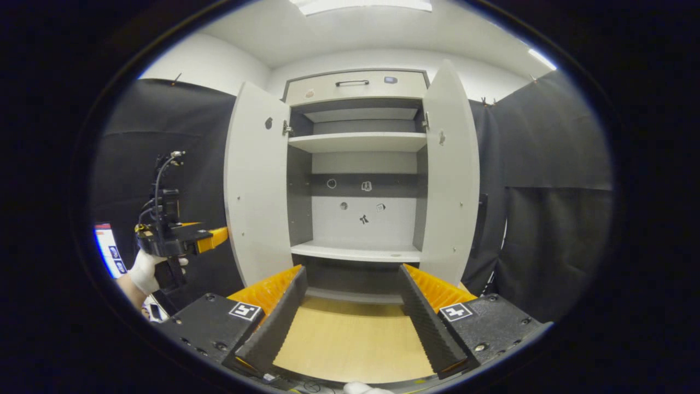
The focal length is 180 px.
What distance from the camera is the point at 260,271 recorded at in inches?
16.51

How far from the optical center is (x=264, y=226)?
0.46 m

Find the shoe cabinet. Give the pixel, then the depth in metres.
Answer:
[357,180], 0.858 metres

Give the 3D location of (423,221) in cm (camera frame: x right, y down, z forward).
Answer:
(27.5, 8.9, 62.5)

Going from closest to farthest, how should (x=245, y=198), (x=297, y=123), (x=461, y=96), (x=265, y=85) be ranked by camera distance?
(x=461, y=96) < (x=245, y=198) < (x=297, y=123) < (x=265, y=85)

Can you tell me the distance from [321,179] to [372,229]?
1.264 feet

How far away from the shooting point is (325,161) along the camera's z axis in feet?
2.81

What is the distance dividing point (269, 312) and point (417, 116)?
30.79 inches

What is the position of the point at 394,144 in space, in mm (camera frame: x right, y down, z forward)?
(155, -235, 594)

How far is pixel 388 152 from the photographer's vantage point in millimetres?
801

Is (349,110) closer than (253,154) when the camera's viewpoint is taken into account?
No

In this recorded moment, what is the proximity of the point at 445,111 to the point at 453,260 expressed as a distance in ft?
1.20

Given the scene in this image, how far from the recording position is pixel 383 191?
0.85 meters

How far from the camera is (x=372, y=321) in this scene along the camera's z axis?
0.60 m

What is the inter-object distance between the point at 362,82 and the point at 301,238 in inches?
29.78

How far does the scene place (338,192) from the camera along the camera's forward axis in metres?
0.88

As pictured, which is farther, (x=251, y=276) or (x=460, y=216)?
(x=251, y=276)

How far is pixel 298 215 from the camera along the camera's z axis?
724 mm
